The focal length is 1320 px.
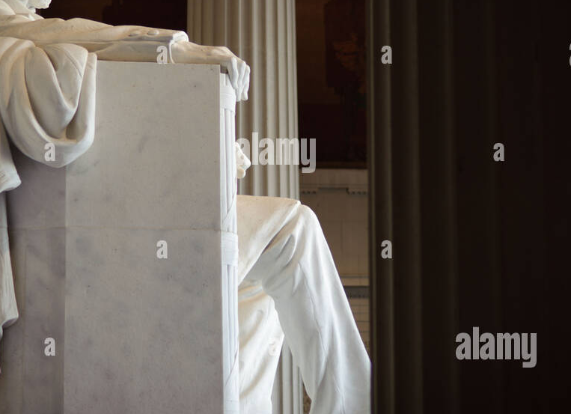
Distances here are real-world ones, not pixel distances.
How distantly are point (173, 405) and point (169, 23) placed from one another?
12291 millimetres

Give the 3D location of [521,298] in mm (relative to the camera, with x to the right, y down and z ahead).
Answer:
(596, 230, 3331)

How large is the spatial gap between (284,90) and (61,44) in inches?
226

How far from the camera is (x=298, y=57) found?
17491 millimetres

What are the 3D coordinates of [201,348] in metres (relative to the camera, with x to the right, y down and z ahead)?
(-0.33, 0.55, 5.18)

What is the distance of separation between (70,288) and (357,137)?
12.4 metres

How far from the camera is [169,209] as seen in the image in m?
5.26

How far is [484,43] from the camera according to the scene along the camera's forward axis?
3.43 metres

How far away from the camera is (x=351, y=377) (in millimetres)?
6386

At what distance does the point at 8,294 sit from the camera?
5.08m

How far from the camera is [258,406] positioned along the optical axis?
21.1 feet

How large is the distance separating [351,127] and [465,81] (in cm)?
1393

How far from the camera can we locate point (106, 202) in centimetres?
522

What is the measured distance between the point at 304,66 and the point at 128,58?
12147 mm

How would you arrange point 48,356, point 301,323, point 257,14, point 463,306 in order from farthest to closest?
point 257,14 → point 301,323 → point 48,356 → point 463,306

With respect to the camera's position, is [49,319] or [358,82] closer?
[49,319]

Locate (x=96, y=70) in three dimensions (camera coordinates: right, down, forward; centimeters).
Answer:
(-76, -55, 530)

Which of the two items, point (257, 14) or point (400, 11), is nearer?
point (400, 11)

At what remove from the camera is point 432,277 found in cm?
343

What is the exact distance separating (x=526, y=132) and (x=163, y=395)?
88.1 inches

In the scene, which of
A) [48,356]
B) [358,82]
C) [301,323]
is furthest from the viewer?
[358,82]

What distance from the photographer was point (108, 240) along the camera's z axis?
520 centimetres
